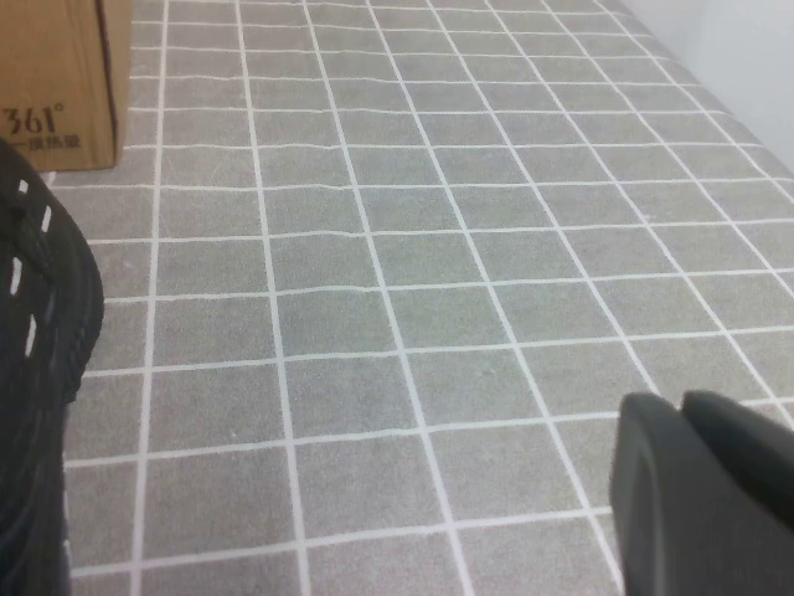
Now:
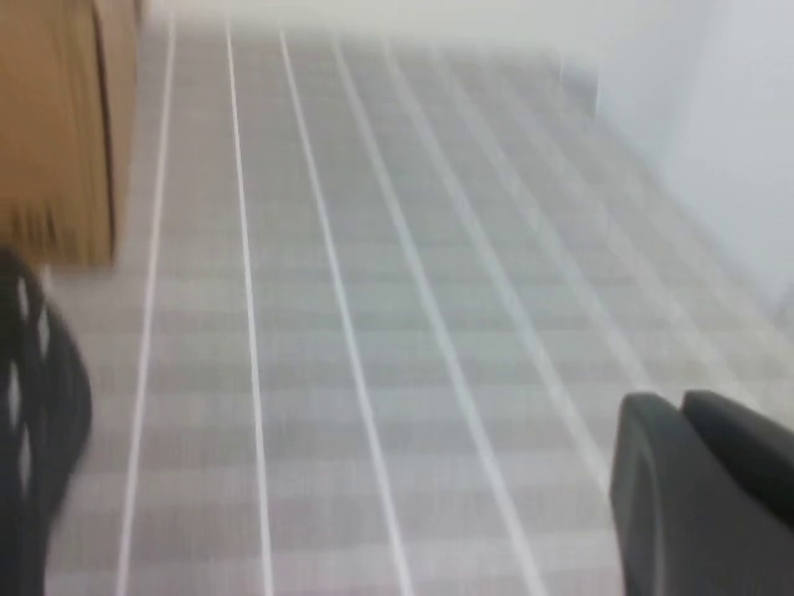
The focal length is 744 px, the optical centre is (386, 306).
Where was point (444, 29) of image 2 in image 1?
out of view
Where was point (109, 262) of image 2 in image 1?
[113, 162]
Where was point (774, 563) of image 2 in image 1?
on the gripper
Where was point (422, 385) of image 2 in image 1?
[444, 281]
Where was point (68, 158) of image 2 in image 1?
[61, 46]
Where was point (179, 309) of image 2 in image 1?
[188, 209]
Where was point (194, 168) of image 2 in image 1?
[196, 64]
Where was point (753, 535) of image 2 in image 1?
on the gripper
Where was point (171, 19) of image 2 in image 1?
out of view
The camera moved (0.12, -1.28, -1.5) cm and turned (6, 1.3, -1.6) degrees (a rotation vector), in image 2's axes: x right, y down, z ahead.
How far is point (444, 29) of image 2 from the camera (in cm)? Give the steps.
Same point in image 1: out of view, so can't triangulate
Estimated depth ≈ 72.3 cm
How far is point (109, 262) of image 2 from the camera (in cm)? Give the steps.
Same point in image 1: (113, 162)
Lens distortion: small
Corrected for the turn = (113, 162) rotated by (-6, -1.3, 1.6) degrees = (101, 233)
Disparity in y = 233 - 262 = -29 px
Pixels from centre = 233 - 306 = -73 px
Depth = (focal length · move down - pixels from centre · move ahead) / disparity = (744 · (-1.28) - (-73) · (-1.5)) / (-29) = (-952.32 - 109.5) / (-29) = -1061.82 / (-29) = 36.6 cm
